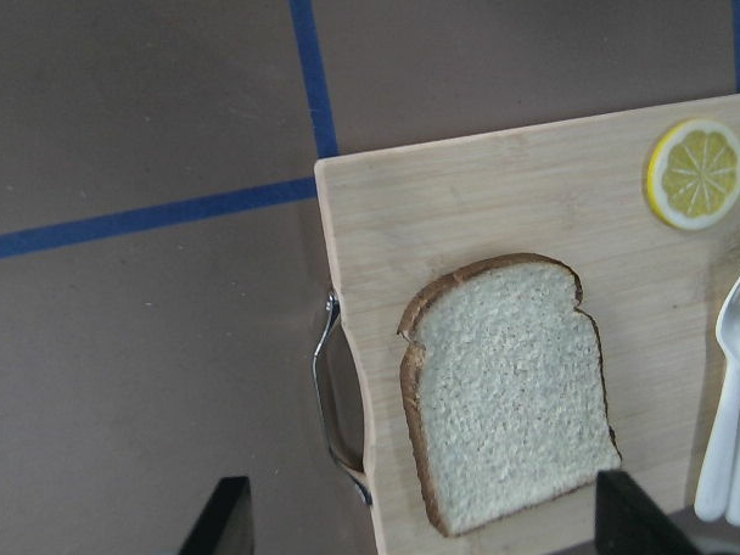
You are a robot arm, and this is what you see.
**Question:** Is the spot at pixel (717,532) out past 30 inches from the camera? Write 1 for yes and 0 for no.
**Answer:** 0

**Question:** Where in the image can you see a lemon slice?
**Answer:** (694,173)

